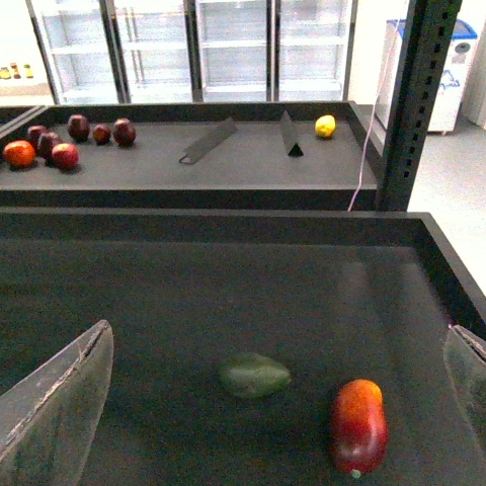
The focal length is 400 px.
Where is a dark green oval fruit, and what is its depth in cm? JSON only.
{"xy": [250, 375], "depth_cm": 52.5}
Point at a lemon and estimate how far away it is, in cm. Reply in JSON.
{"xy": [324, 126], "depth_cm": 138.0}
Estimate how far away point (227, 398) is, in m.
0.543
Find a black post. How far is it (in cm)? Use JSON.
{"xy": [430, 19], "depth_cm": 63.7}
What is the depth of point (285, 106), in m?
1.541
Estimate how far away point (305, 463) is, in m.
0.468
